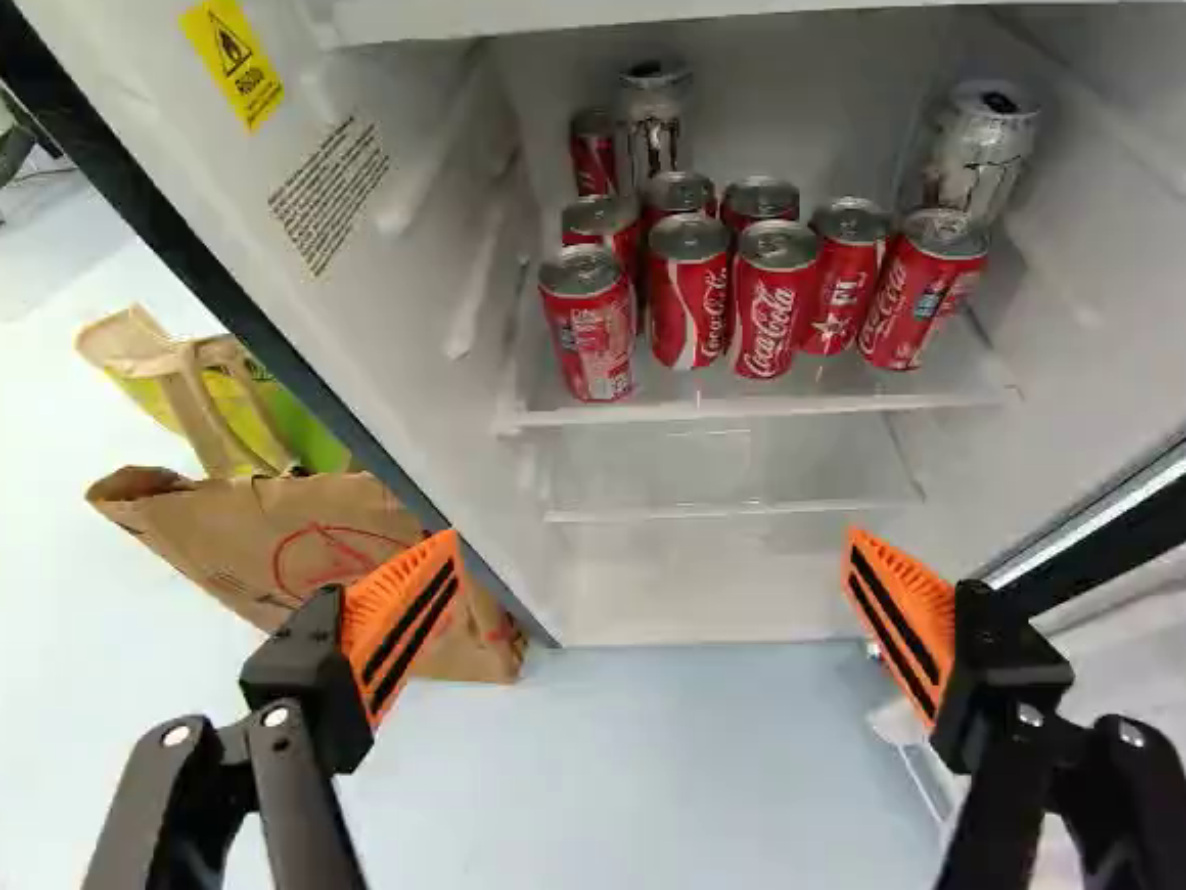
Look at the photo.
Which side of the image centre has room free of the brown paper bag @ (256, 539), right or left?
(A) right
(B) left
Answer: (A)
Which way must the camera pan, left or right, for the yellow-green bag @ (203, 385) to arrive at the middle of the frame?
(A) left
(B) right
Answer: (A)
